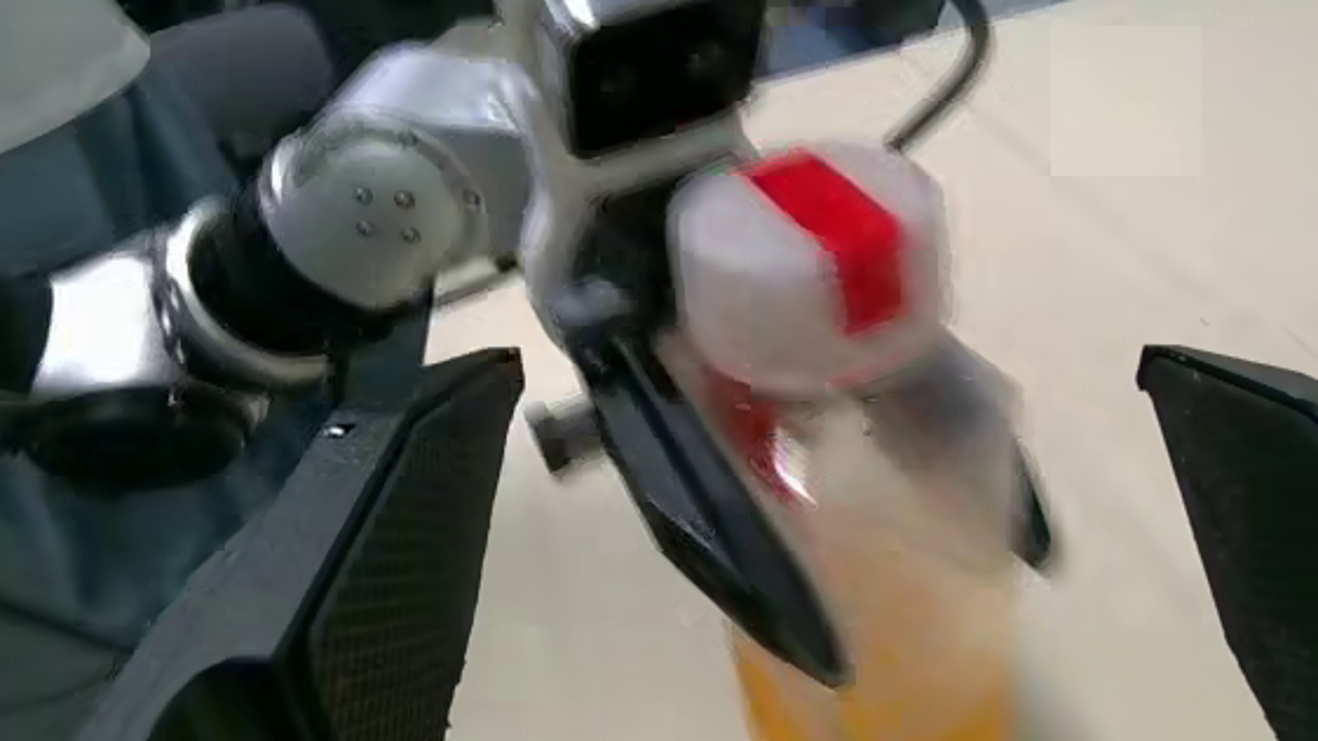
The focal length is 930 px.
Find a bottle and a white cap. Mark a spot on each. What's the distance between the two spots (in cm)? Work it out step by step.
Bottle: pixel (784, 306), depth ≈ 12.6 cm
White cap: pixel (810, 252), depth ≈ 12.4 cm
Gap in the image plane ≈ 0.8 cm
Depth gap = 12.6 - 12.4 = 0.2 cm
Distance = sqrt(gap in the image plane^2 + depth gap^2) = sqrt(0.8^2 + 0.2^2) = 0.8 cm
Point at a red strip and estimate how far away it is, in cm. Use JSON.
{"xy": [857, 230], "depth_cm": 12.6}
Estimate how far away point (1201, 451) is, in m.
0.092
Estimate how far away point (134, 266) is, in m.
0.303
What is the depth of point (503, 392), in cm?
9.6
